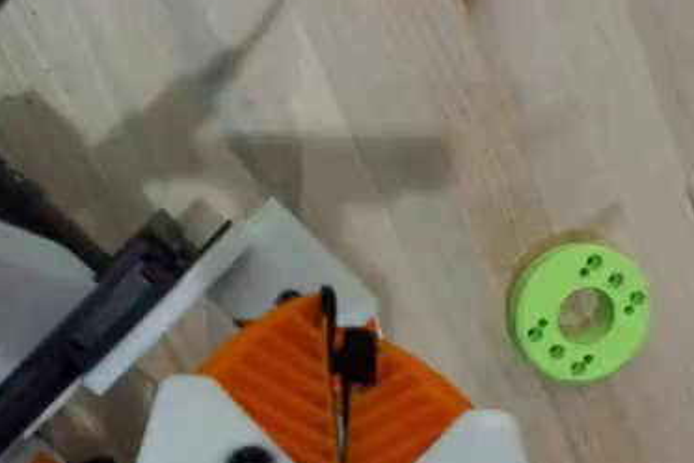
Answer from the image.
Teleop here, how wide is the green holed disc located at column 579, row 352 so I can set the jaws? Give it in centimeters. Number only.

9.1

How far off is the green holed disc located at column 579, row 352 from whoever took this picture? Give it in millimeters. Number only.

428

